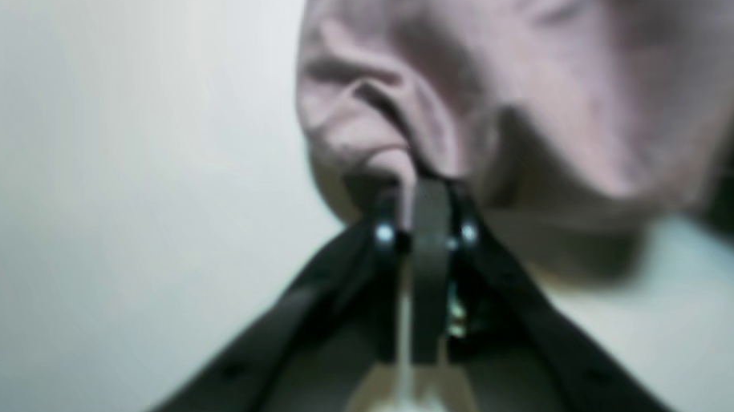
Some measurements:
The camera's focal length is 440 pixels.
Input: More than 40 mm between the camera and point (x=704, y=125)? Yes or no?
Output: Yes
Input: Does the camera see point (x=645, y=88) at a greater distance than point (x=10, y=341)? Yes or no?
Output: No
Input: how far away is point (x=217, y=72) from point (x=576, y=265)
Output: 126 mm
Input: Depth to point (x=194, y=183), please.
Output: 141 mm
Input: Estimate depth: point (x=217, y=72).
Output: 146 mm
